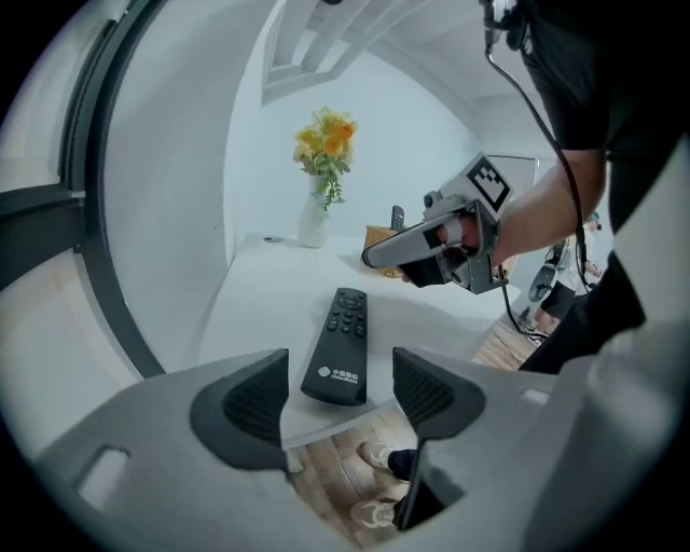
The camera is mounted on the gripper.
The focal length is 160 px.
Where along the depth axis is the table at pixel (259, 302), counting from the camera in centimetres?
It's about 19.2 cm away.
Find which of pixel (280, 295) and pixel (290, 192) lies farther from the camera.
Pixel (290, 192) lies farther out.
